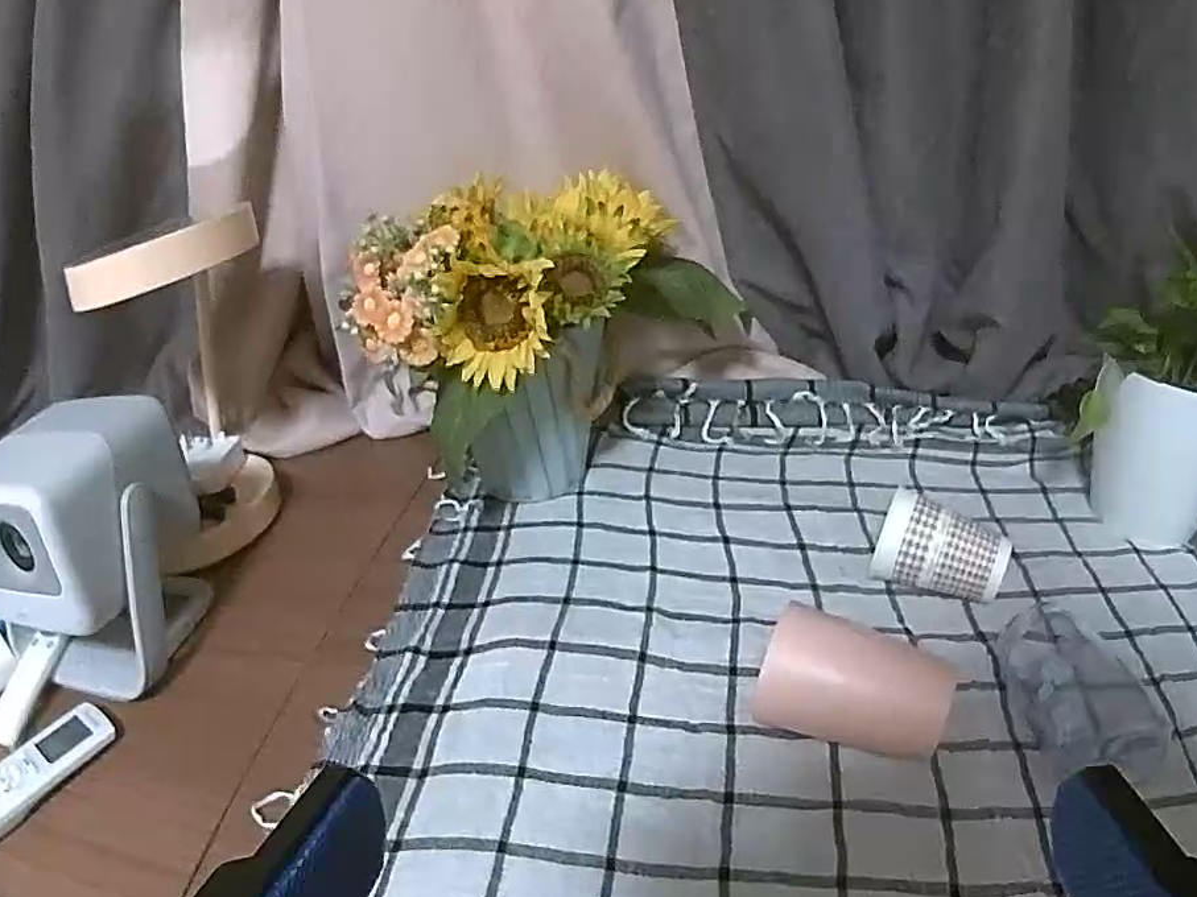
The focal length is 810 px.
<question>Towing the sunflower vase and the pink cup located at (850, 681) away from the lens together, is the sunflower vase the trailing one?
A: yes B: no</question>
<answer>B</answer>
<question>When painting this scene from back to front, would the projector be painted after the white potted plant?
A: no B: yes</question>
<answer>B</answer>
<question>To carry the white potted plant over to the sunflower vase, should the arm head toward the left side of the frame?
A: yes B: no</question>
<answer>A</answer>
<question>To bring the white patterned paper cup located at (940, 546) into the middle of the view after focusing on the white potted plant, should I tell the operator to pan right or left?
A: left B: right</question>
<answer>A</answer>
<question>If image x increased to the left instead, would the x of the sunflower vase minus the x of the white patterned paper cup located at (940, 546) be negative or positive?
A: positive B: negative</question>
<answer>A</answer>
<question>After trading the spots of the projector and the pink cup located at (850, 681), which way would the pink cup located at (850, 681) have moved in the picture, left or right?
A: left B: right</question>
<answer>A</answer>
